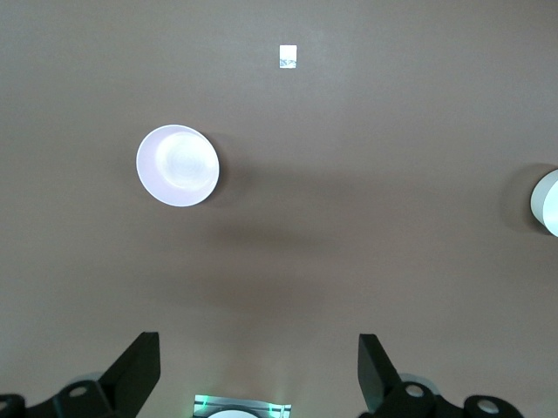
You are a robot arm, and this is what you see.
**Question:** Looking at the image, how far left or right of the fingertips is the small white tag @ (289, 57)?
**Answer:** Right: 20 millimeters

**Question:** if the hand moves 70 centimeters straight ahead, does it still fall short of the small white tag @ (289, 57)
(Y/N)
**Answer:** N

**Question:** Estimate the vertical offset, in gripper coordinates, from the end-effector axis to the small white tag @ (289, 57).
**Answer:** Up: 255 millimeters

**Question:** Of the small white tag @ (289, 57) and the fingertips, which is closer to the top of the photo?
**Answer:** The small white tag @ (289, 57)

